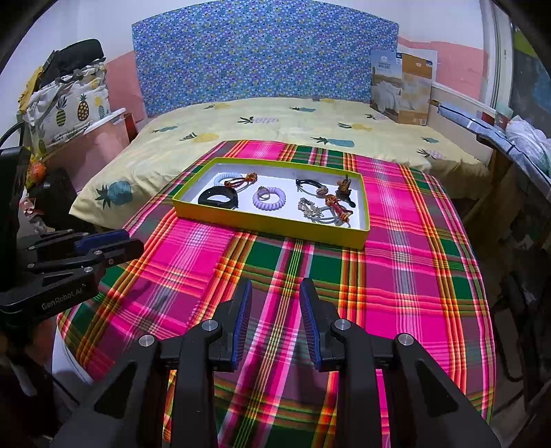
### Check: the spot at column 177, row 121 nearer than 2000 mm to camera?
yes

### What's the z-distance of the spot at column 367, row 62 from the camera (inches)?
roughly 43.3 in

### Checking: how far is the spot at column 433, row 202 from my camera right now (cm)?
roughly 33.3 cm

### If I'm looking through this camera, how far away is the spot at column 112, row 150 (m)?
roughly 0.809 m

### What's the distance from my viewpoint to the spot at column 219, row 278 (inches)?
roughly 9.1 in

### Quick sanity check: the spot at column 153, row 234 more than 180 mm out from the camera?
yes

